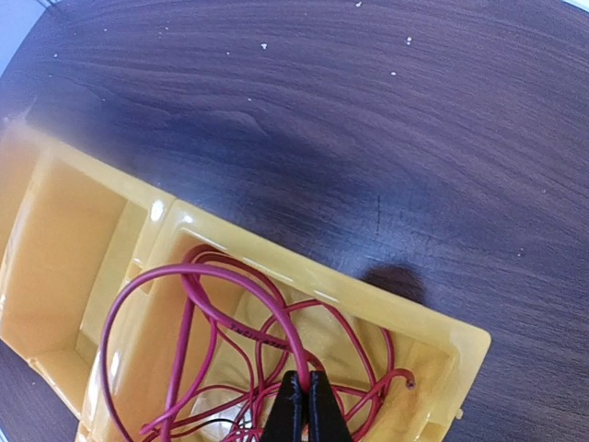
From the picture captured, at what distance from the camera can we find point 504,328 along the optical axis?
5.46 inches

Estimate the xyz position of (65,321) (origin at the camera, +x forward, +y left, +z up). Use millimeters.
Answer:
(182, 177, -78)

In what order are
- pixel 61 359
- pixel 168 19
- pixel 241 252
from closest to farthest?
pixel 241 252 → pixel 61 359 → pixel 168 19

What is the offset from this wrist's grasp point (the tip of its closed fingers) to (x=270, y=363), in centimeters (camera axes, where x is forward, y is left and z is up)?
(6.9, 1.8, -2.5)

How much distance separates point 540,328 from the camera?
0.434 ft

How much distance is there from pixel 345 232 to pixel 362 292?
8.7 centimetres

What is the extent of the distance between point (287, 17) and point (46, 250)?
0.256 meters

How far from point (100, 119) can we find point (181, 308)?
24.8cm

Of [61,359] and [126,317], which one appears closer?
[126,317]

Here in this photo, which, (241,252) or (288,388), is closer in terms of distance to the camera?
(288,388)

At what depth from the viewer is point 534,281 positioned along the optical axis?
0.140m

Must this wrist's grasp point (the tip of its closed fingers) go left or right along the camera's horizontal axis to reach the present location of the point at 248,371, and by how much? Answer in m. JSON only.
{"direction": "left", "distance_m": 0.031}

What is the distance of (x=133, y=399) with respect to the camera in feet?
0.346

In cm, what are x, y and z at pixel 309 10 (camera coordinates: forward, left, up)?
(22.5, -0.9, 17.7)

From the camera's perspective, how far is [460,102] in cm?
17.5

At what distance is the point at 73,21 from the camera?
1.237 feet

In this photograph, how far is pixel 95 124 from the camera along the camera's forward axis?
261 millimetres

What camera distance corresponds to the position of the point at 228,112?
0.216 meters

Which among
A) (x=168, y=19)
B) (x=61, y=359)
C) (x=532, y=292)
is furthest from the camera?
(x=168, y=19)

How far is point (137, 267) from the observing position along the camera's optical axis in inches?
4.32

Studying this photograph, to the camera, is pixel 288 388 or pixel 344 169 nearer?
pixel 288 388

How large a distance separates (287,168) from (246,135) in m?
0.041

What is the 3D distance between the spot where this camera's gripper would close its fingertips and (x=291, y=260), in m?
0.042

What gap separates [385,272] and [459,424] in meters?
0.101

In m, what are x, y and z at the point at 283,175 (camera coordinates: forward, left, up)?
(0.193, 0.009, 0.027)

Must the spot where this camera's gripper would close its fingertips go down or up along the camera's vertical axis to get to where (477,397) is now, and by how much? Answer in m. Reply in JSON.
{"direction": "down", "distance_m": 0.043}

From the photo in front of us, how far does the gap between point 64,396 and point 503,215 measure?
0.301 meters
